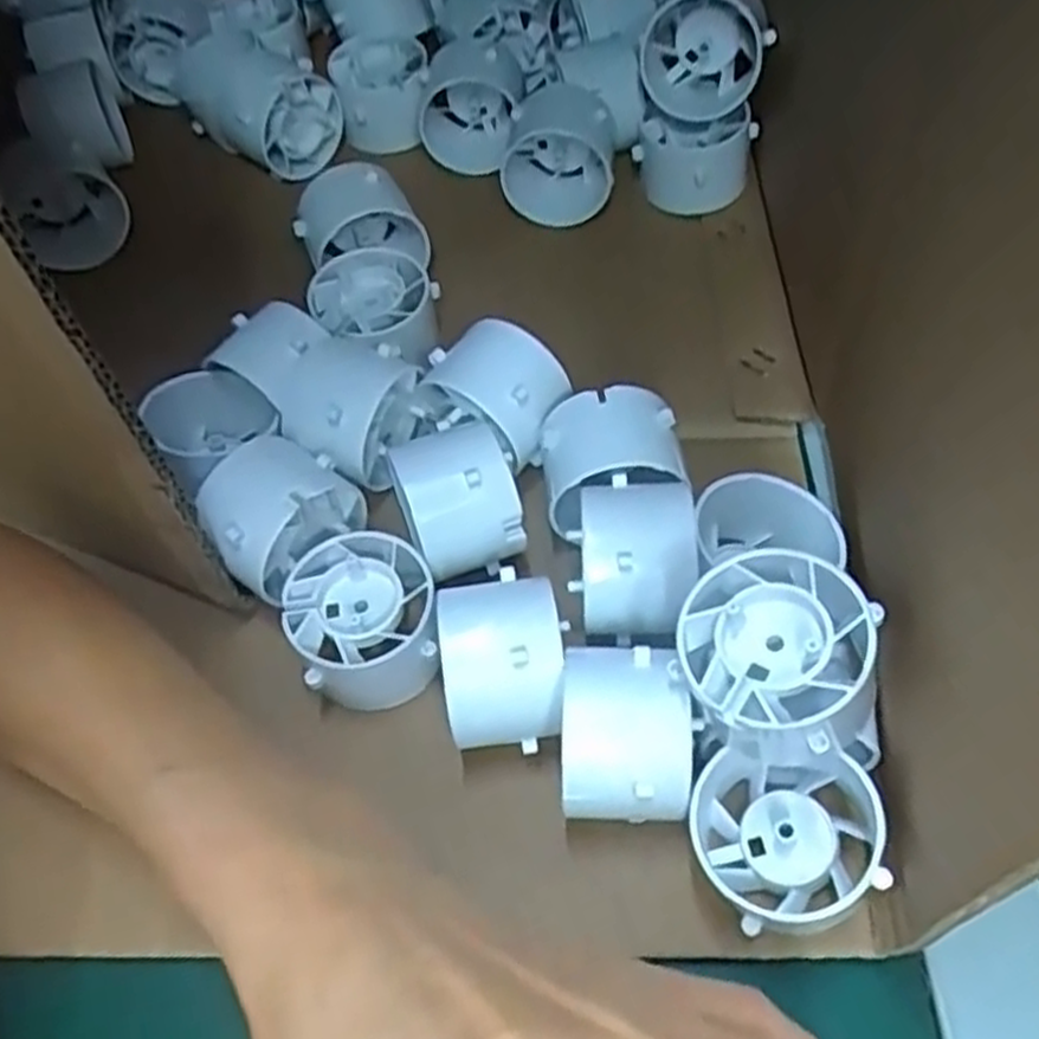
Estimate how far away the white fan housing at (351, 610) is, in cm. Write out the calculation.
Edges: (360, 530), (360, 710)
True size ≈ 5.9 cm
Size in pixels = 710 − 530 = 180 px
Focal length ≈ 930 px
Distance from the camera = focal length × true size ÷ size in pixels = 930 × 5.9 ÷ 180 = 30.5 cm
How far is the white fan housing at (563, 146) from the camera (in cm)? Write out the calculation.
Edges: (556, 82), (556, 228)
True size ≈ 6.5 cm
Size in pixels = 228 − 82 = 146 px
Distance from the camera = focal length × true size ÷ size in pixels = 930 × 6.5 ÷ 146 = 41.4 cm
